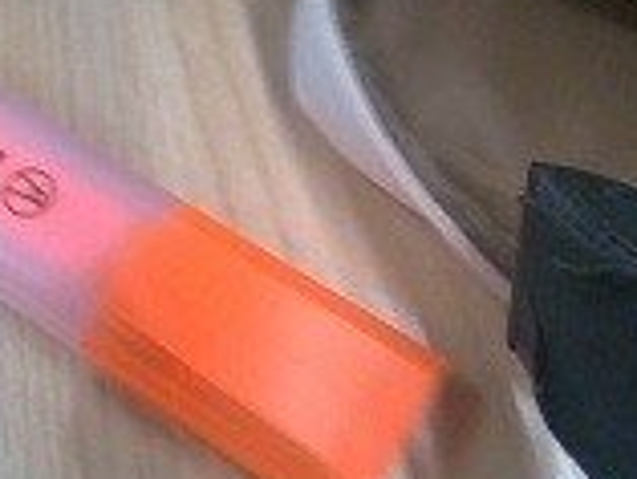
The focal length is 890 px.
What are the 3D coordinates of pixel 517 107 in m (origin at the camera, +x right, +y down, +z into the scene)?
(0.027, -0.019, 0.129)

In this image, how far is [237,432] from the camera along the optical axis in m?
0.109

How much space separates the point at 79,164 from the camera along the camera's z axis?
0.385 feet

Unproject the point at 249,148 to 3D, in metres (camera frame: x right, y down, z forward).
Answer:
(-0.011, -0.014, 0.132)

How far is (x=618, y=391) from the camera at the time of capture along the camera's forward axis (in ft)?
0.275

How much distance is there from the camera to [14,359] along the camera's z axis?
118 millimetres

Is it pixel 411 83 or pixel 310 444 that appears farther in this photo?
pixel 411 83

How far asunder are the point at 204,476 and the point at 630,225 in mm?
60

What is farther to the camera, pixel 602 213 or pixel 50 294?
pixel 50 294

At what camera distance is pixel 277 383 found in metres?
0.108

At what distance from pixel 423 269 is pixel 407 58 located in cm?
3.1

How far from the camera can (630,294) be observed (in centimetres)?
8.0

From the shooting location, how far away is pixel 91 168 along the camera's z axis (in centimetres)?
11.8

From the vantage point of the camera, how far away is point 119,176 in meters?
0.119

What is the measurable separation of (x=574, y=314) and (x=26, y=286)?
6.7 centimetres
